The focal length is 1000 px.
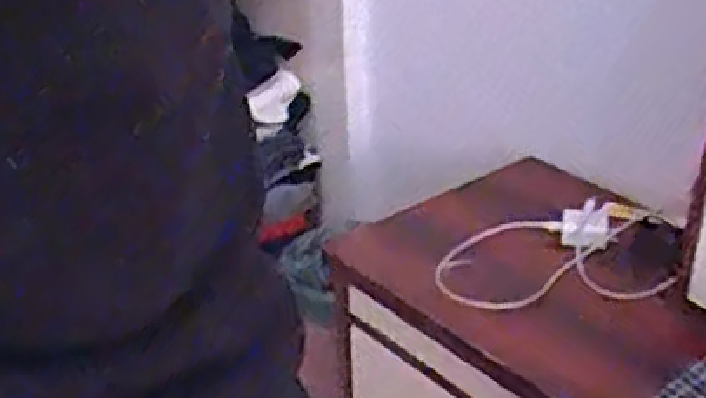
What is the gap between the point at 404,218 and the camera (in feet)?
3.982

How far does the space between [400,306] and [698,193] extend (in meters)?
0.416

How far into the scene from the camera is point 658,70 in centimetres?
127.6

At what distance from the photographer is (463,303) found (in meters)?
1.076

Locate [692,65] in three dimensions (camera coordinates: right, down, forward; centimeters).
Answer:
(42.1, -16.6, 124.2)

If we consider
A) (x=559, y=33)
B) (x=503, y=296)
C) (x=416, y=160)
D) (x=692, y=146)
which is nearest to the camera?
(x=503, y=296)

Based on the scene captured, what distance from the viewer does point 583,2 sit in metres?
1.334

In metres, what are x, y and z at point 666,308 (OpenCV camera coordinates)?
(0.332, 0.116, 1.059)

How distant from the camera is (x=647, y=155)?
130.6 cm

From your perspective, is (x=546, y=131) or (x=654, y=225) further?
(x=546, y=131)

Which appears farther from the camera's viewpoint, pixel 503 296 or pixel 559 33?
pixel 559 33

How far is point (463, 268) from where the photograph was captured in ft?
3.832

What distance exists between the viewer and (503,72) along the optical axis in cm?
150.8

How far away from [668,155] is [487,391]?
1.448ft

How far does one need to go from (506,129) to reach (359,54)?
14.40 inches

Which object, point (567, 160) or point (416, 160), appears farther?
point (416, 160)

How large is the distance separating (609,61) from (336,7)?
0.589 m

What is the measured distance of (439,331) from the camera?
1.052 meters

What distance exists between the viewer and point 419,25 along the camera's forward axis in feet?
5.404

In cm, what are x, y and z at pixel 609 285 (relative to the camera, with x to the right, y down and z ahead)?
(28.3, 9.6, 110.5)

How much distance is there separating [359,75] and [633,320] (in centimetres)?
84.4

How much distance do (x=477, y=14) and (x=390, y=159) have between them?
0.313m

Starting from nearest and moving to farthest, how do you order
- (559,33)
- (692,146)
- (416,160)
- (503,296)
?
(503,296) < (692,146) < (559,33) < (416,160)
